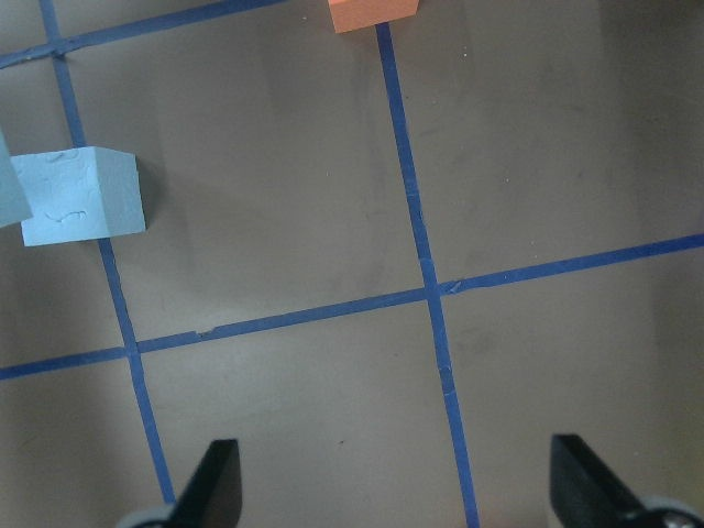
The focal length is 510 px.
<question>What's the z-distance of pixel (611, 416) from the camera? (in centimeters) Digits only.</question>
<answer>40.2</answer>
<question>Are the camera and pixel (375, 193) separated by more than 30 cm? Write 1 for yes and 0 for no.</question>
<answer>1</answer>
<question>What is the depth value of pixel (165, 152)? (in centimeters) Digits only.</question>
<answer>38.7</answer>
